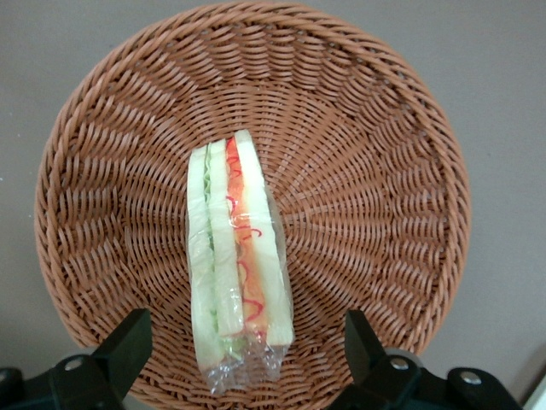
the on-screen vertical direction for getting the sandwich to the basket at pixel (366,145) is up
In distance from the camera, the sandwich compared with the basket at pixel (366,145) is closer.
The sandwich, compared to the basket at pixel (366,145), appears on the left side in the image.
